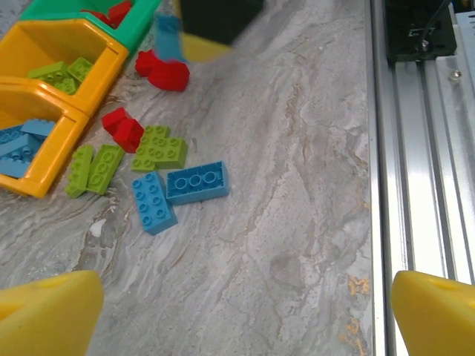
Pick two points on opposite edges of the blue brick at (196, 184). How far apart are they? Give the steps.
Actual size: about 3.6 cm
Endpoints: (193, 167), (200, 200)
Size in the image = sqrt((200 - 193)^2 + (200 - 167)^2) = 34 px
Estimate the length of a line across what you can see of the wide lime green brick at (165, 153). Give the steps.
Actual size: about 3.6 cm
Endpoints: (154, 153), (186, 153)
Size in the image = 186 - 154 = 32 px
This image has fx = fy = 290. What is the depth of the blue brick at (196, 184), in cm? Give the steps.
Depth = focal length * actual size / size in the image = 290 * 3.6 / 34 = 30.7 cm
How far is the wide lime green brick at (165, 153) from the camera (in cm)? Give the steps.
Depth = focal length * actual size / size in the image = 290 * 3.6 / 32 = 32.6 cm
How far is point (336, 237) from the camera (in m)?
0.269
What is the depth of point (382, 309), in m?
0.237
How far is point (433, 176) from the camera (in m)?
0.276
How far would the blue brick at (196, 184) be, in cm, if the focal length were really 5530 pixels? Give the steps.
Depth = focal length * actual size / size in the image = 5530 * 3.6 / 34 = 585.5 cm
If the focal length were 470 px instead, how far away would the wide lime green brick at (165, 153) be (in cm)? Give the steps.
Depth = focal length * actual size / size in the image = 470 * 3.6 / 32 = 52.9 cm
